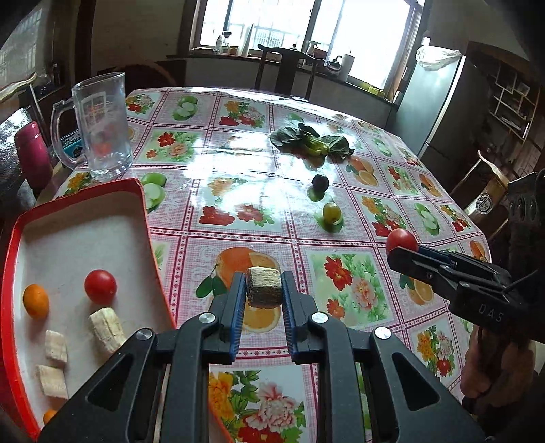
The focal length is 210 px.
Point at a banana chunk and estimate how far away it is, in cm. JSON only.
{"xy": [263, 286], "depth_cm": 11.0}
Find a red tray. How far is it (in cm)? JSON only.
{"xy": [85, 233], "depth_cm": 18.1}
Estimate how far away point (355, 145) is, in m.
0.446
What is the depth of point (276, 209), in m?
0.273
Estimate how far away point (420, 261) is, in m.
0.119
